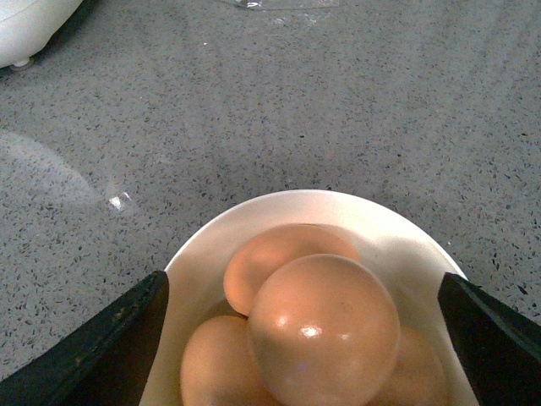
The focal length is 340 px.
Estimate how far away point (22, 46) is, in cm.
24.7
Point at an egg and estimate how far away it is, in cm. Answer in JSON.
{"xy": [324, 326], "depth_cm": 8.1}
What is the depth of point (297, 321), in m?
0.084
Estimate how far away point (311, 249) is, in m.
0.125
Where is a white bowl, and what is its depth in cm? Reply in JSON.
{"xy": [408, 261], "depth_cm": 13.0}
